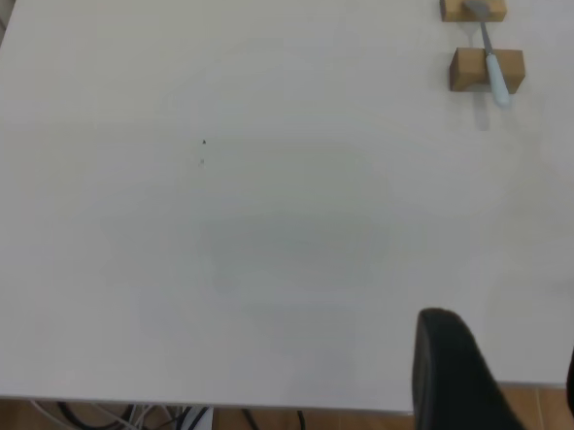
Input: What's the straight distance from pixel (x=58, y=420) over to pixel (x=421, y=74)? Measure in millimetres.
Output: Roughly 1000 millimetres in a straight line.
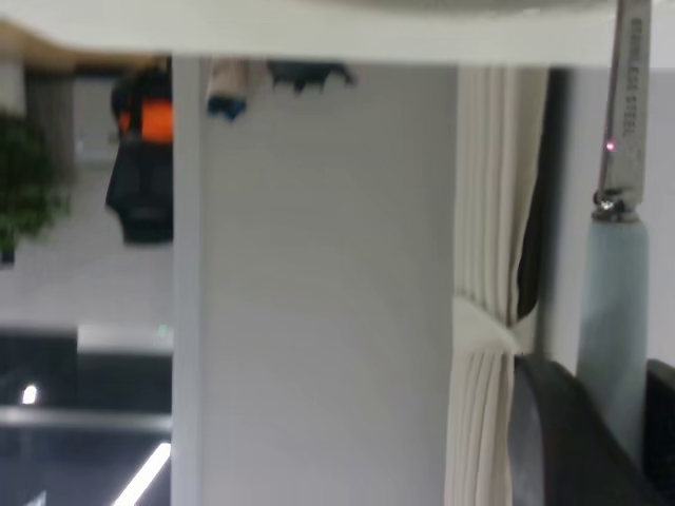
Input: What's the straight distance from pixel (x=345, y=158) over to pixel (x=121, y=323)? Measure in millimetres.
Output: Roughly 4380 millimetres in a straight line.
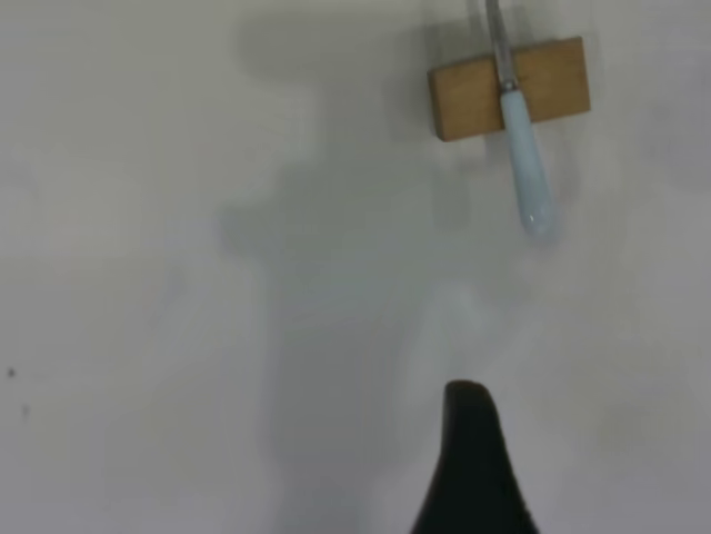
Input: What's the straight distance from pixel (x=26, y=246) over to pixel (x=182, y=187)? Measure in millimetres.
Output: Roughly 84 millimetres in a straight line.
